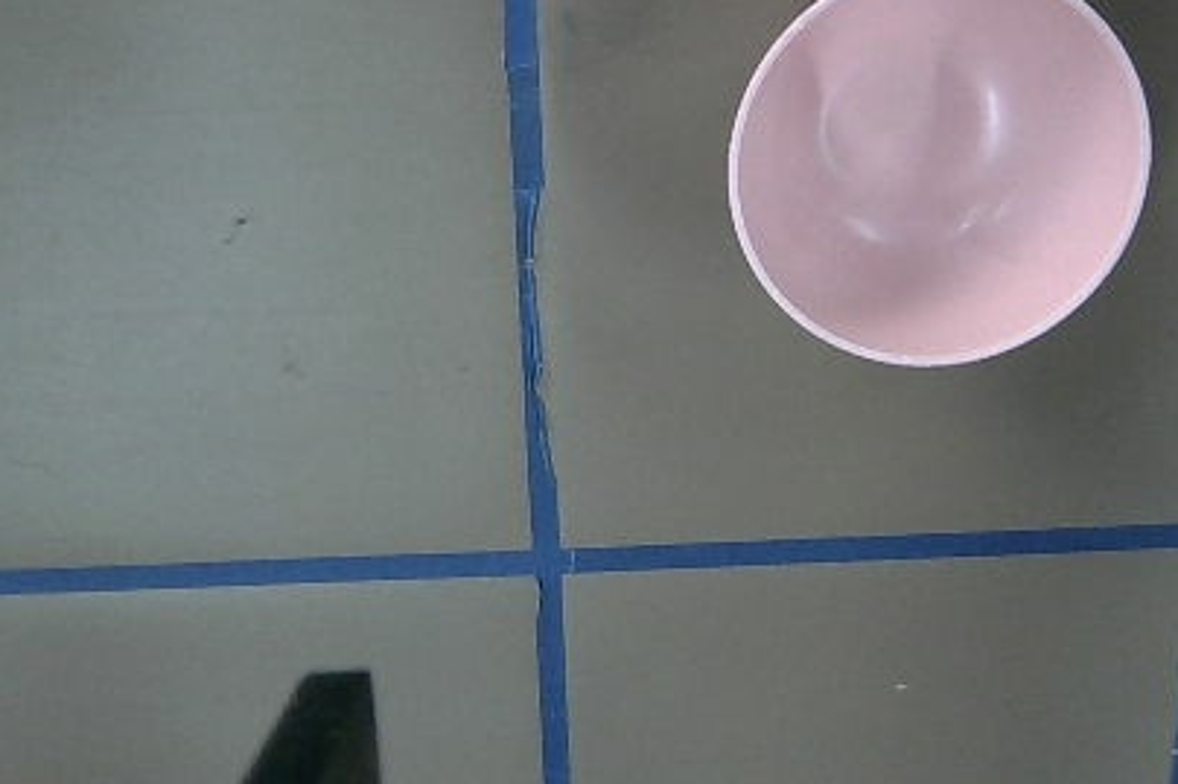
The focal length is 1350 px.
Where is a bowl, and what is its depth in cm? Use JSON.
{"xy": [943, 144], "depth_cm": 42.8}
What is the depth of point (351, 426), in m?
0.454
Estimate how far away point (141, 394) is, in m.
0.447
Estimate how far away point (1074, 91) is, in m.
0.394
